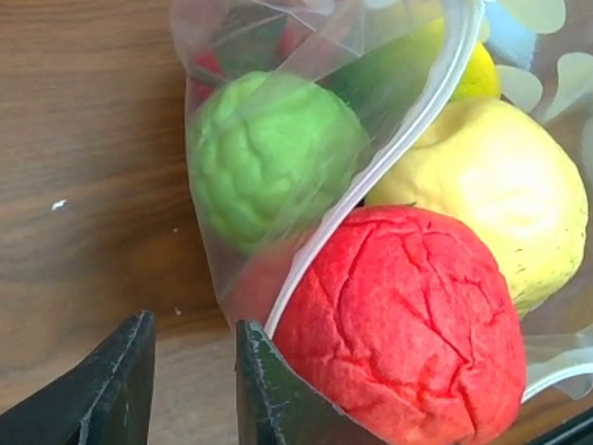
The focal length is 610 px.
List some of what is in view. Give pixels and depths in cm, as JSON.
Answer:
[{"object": "red fruit", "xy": [398, 321], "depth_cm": 15.2}, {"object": "green fruit", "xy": [273, 155], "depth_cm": 22.3}]

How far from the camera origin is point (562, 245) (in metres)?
0.199

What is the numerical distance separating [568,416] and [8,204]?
433 mm

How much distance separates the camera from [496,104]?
0.212 m

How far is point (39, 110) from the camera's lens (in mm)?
321

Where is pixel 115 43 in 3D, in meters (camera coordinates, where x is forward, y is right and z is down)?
(0.353, -0.108, -0.106)

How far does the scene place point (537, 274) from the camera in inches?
7.83

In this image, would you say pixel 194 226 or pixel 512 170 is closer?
pixel 512 170

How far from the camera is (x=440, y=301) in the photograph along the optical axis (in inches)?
6.13

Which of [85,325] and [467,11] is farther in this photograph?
[85,325]

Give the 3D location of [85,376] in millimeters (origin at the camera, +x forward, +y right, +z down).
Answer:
(98, -35, 26)

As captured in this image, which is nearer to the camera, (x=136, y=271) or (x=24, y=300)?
(x=24, y=300)

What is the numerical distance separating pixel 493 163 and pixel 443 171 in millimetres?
16

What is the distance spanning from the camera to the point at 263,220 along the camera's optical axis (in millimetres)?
227

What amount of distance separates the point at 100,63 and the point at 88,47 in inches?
0.45

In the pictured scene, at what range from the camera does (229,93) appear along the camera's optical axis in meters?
0.244

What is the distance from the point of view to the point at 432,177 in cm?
19.6

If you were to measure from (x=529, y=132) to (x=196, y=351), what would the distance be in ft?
0.701
